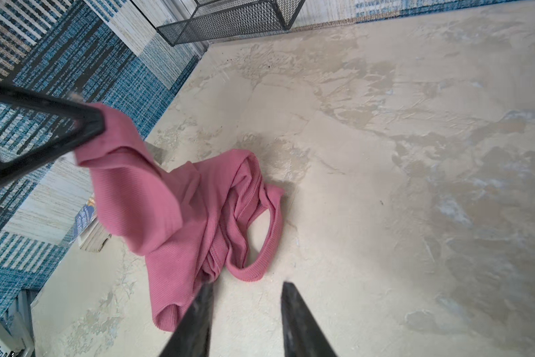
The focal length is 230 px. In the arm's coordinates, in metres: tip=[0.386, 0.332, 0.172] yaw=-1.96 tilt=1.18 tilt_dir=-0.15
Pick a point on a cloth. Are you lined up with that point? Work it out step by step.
Cloth: at (192, 213)
Going straight down, the gripper lands at: (332, 325)
Offset right in the image ≈ -0.111 m
Offset up in the image ≈ 0.096 m
Image right, in the arm's axes = (cos(yaw), sin(yaw)) = (cos(-1.96), sin(-1.96)) = (-0.379, -0.925)
Image up, in the arm's axes = (-sin(yaw), cos(yaw)) = (0.925, -0.379)
Move = offset right × image right + offset up × image up = -0.111 × (-0.379, -0.925) + 0.096 × (0.925, -0.379) = (0.131, 0.066) m
Target = tip + move = (0.386, 0.332) + (0.131, 0.066) = (0.517, 0.398) m
Length of the move = √(0.131² + 0.066²) = 0.147 m
Lined up (within 0.02 m)? 0.147 ≥ 0.02, so no
